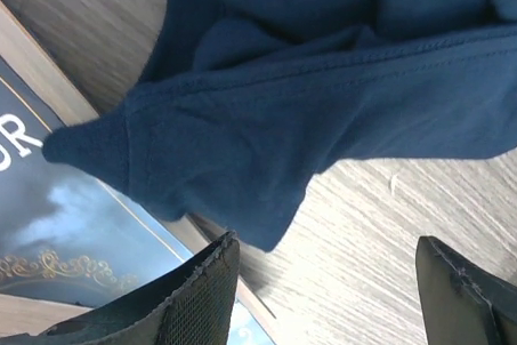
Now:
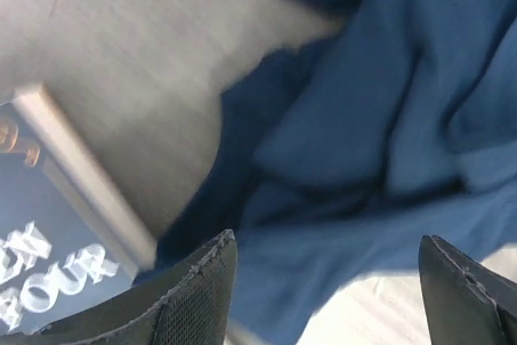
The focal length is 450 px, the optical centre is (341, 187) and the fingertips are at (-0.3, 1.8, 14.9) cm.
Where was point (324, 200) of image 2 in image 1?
[298, 35]
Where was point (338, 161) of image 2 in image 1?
out of view
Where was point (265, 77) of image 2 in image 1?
out of view
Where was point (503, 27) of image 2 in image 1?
out of view
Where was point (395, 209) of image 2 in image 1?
[394, 46]
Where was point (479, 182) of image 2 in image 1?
[514, 10]
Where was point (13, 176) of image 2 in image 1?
out of view
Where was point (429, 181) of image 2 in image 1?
[441, 6]
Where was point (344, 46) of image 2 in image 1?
out of view
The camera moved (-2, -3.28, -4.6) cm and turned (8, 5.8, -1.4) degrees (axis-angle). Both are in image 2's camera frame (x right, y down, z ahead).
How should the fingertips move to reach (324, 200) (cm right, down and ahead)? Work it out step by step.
Same point in image 1: (298, 35)
Lens distortion: small
Corrected for the turn = (298, 35) rotated by (-8, -5.8, 1.4) degrees = (257, 99)
Disparity in y = 99 - 200 = -101 px
Pixels from centre = 99 - 187 = -88 px
Depth = (focal length × move down - pixels from centre × move ahead) / disparity = (450 × (-3.28) - (-88) × (-4.6)) / (-101) = (-1476 - 404.8) / (-101) = -1880.8 / (-101) = 18.6 cm
Right of the camera = (x - centre x) × depth / focal length = (324 - 341) × 18.6 / 450 = -0.7 cm
Down from the camera = (y - centre y) × depth / focal length = (200 - 187) × 18.6 / 450 = 0.5 cm
Offset = (right, down, depth) - fingertips = (-0.7, 0.5, 18.6) - (-0.3, 1.8, 14.9) = (-0.4, -1.3, 3.7) cm
Would the fingertips close on that exact spot? no
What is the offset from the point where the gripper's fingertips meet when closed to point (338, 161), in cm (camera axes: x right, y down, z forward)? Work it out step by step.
Same point in image 1: out of view, so can't triangulate
Depth ≈ 18.6 cm
Right of the camera = (x - centre x) × depth / focal length = (338 - 341) × 18.6 / 450 = -0.1 cm
Down from the camera = (y - centre y) × depth / focal length = (161 - 187) × 18.6 / 450 = -1.1 cm
Offset = (right, down, depth) - fingertips = (-0.1, -1.1, 18.6) - (-0.3, 1.8, 14.9) = (0.2, -2.9, 3.7) cm
Would the fingertips close on that exact spot? no
